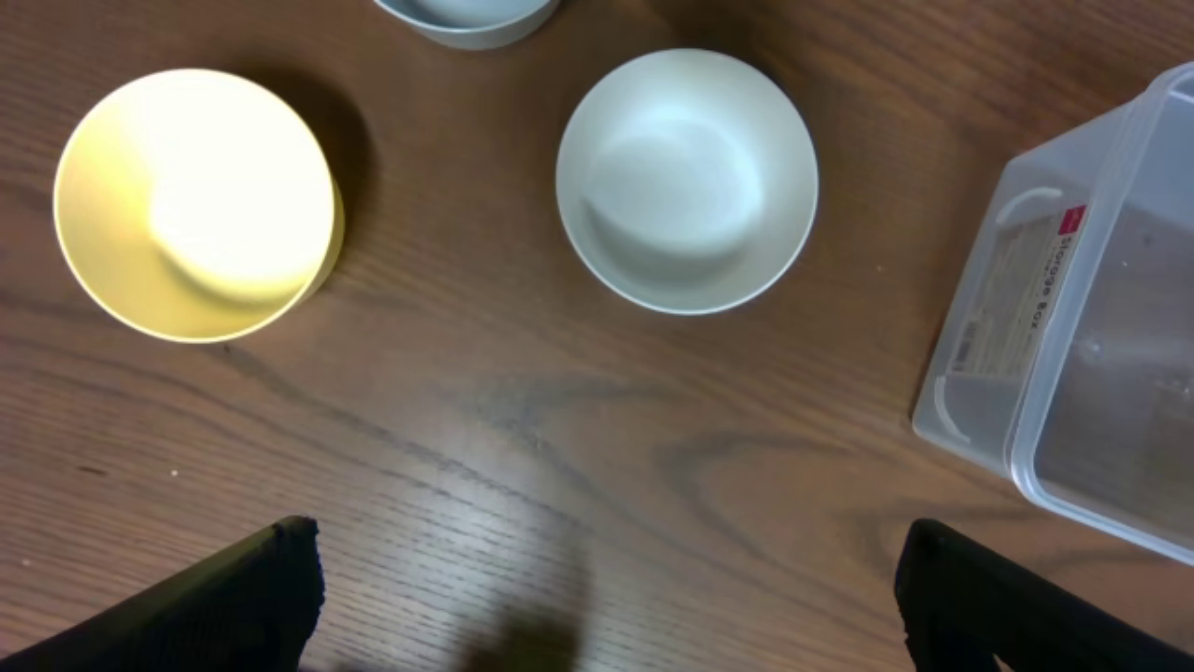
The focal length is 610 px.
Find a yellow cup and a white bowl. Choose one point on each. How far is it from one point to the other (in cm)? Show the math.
Yellow cup: pixel (196, 196), depth ≈ 30.3 cm
White bowl: pixel (685, 168), depth ≈ 31.7 cm
Difference across the image ≈ 24.9 cm
Depth difference = 31.7 - 30.3 = 1.4 cm
Distance = √(difference across the image² + depth difference²) = √(24.9² + 1.4²) = 24.9 cm
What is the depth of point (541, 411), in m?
0.318
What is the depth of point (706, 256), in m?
0.318
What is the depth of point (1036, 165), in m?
0.292
